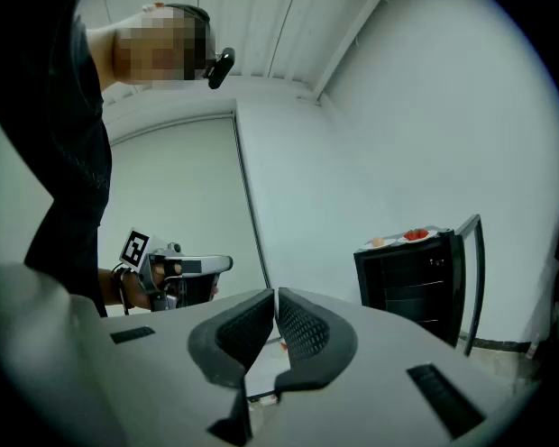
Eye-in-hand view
From where the camera stands, is the spot at (364, 220) or the spot at (323, 287) closer? Tell me briefly. The spot at (323, 287), it seems.
What's the straight distance from the spot at (386, 144) over to the spot at (230, 122)? Use inches. Tell me briefly. Close to 57.9 inches.
In this picture, how far from the camera is the spot at (221, 107)? Use inches. Answer in a sentence. I'd estimate 42.5 inches.
